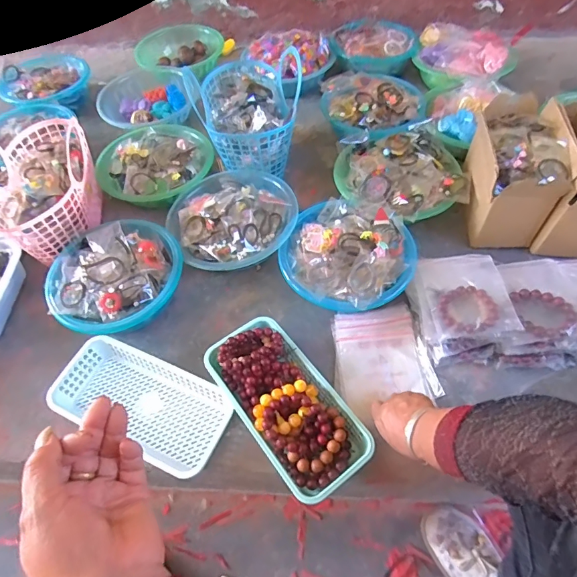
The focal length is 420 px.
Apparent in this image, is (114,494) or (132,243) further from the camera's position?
(132,243)

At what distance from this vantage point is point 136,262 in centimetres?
70.0

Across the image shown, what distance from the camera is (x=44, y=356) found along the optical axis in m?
0.699

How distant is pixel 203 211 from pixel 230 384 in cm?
32.5

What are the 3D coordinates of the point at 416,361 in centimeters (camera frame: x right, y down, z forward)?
(20.3, 11.5, 66.5)

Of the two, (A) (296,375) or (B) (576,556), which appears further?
(A) (296,375)

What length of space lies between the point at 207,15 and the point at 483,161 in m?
0.941

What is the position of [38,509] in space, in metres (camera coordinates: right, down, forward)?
(-0.143, 0.127, 0.240)

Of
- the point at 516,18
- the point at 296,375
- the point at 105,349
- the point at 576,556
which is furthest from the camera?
the point at 516,18

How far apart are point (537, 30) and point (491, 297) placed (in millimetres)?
1025

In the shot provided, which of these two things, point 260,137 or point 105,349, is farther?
point 260,137

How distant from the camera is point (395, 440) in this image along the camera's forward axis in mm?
522

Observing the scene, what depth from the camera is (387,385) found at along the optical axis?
65.2 centimetres

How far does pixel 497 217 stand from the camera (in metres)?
0.800

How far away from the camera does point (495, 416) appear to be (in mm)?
404

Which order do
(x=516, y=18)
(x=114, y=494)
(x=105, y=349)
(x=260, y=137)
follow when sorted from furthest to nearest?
(x=516, y=18)
(x=260, y=137)
(x=105, y=349)
(x=114, y=494)

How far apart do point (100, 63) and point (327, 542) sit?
4.604ft

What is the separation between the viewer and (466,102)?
88.4cm

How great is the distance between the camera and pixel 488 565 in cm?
61.5

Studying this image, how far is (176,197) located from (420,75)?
710 millimetres

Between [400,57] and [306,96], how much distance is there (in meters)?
0.249

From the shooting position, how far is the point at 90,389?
66.5 centimetres

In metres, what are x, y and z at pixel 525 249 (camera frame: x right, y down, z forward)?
(0.448, -0.074, 0.793)
